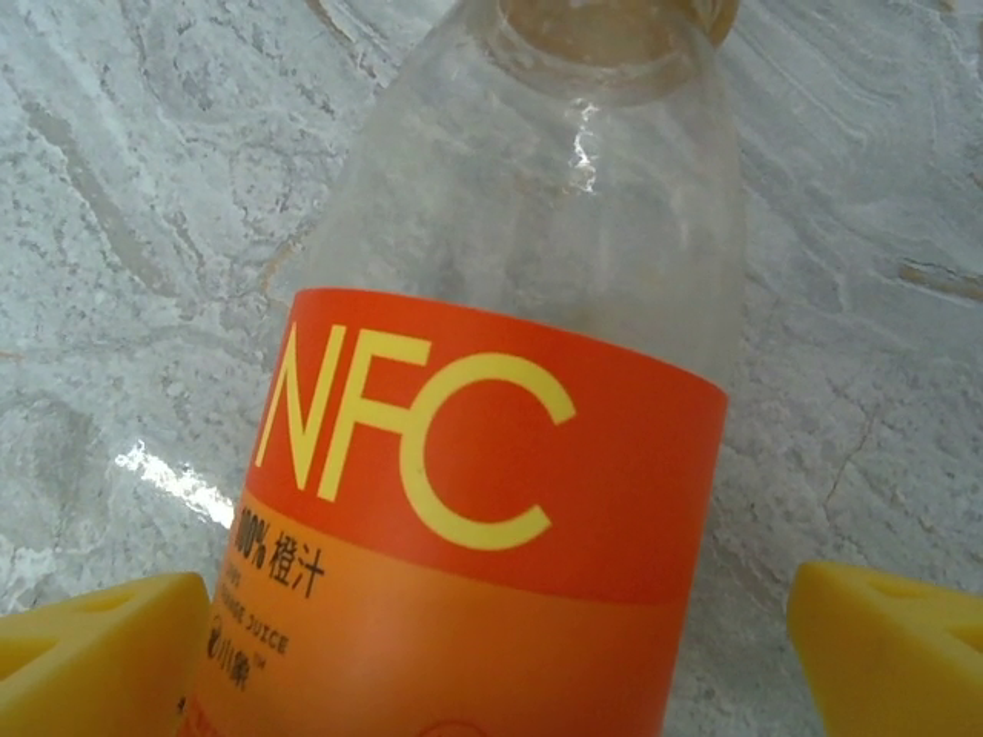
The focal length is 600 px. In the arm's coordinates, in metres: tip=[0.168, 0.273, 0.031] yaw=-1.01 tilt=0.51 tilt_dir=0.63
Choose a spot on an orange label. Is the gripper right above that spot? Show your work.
Orange label: at (492, 493)
Spot straight below the gripper: (500, 596)
Offset right in the image ~ 0.001 m
Offset up in the image ~ 0.020 m
Image right, in the arm's axes = (cos(yaw), sin(yaw)) = (cos(-1.01), sin(-1.01)) = (0.532, -0.847)
Image up, in the arm's axes = (-sin(yaw), cos(yaw)) = (0.847, 0.532)
Move = offset right * image right + offset up * image up = 0.001 * (0.532, -0.847) + 0.020 * (0.847, 0.532) = (0.017, 0.010) m
Target = tip + move = (0.168, 0.273) + (0.017, 0.010) = (0.185, 0.283) m
Distance to move = sqrt(0.017**2 + 0.010**2) = 0.01972 m
Lined up (within 0.02 m)? 0.01972 < 0.02, so yes
